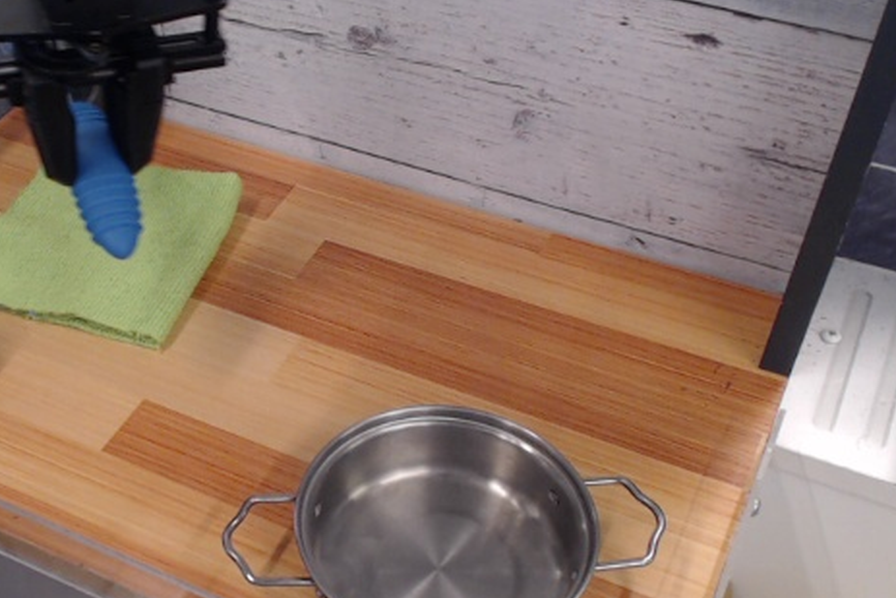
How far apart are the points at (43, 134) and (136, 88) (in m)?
0.037
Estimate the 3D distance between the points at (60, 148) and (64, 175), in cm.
1.4
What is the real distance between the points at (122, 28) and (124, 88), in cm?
3.4
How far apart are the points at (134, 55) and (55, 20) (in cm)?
3.7
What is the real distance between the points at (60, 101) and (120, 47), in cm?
3.2
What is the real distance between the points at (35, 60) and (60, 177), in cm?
4.8
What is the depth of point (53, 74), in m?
0.412
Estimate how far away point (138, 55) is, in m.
0.422
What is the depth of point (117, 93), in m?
0.452
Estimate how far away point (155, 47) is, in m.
0.422
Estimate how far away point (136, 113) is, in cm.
43.1
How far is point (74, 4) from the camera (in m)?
0.392
